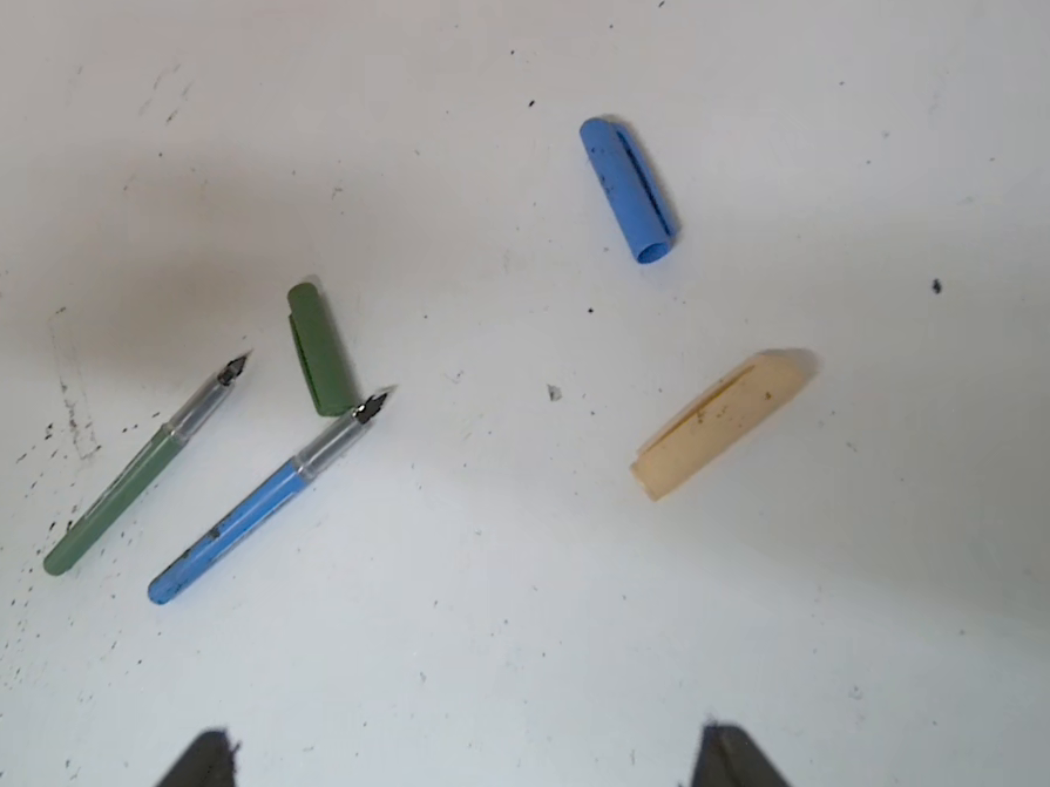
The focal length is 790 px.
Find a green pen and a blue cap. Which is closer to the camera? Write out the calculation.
Green pen: at (209, 397), depth ~ 33.4 cm
Blue cap: at (647, 221), depth ~ 27.3 cm
Comparison: 27.3 < 33.4
Answer: blue cap
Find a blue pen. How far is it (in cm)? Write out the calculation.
Pixel: (311, 460)
Endpoints: (152, 601), (390, 392)
Span in pixels = sqrt((390 - 152)**2 + (601 - 392)**2) = 317 px
True span ~ 12.3 cm
Distance = focal length * true span / span in pixels = 790 * 12.3 / 317 = 30.7 cm
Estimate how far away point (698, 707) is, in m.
0.23
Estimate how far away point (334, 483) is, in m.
0.30
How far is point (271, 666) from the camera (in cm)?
28.9
